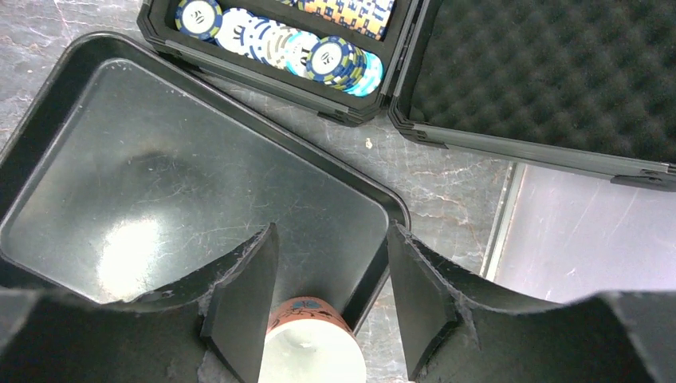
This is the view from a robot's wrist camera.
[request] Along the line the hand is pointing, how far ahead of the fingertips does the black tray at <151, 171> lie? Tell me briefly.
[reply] 136 millimeters more.
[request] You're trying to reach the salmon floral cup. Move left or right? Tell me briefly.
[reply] left
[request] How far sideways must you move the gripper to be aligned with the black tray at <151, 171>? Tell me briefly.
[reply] Maybe 172 millimeters left.
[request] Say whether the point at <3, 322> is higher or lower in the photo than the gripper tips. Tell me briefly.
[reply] In the photo, the point at <3, 322> appears lower than the gripper tips.
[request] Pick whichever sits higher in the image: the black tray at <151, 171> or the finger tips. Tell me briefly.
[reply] In the image, the black tray at <151, 171> appears higher than the finger tips.
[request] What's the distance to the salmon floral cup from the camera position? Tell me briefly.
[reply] About 259 millimeters from the camera.
